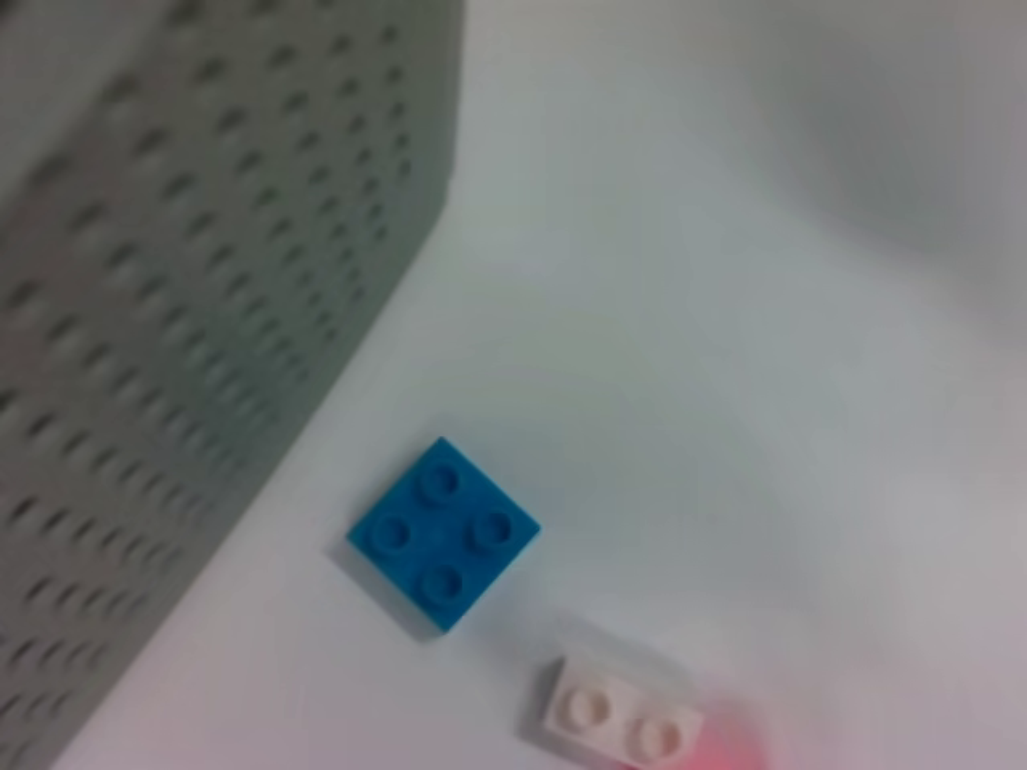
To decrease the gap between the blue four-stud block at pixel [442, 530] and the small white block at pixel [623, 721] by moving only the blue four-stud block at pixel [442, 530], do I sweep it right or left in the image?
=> right
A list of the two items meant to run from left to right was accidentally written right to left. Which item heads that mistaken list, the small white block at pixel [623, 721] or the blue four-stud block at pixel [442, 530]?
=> the small white block
